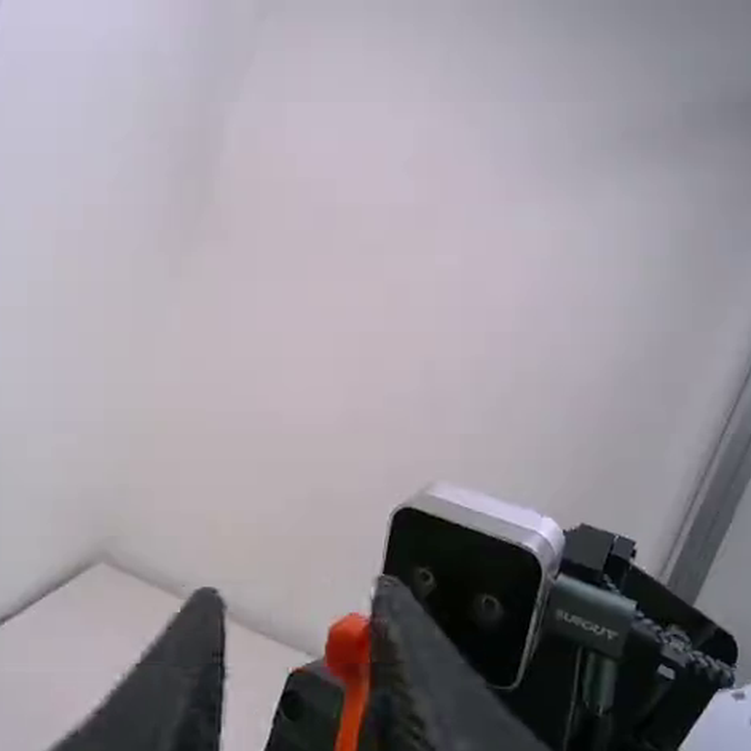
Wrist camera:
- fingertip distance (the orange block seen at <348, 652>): 1.1 centimeters
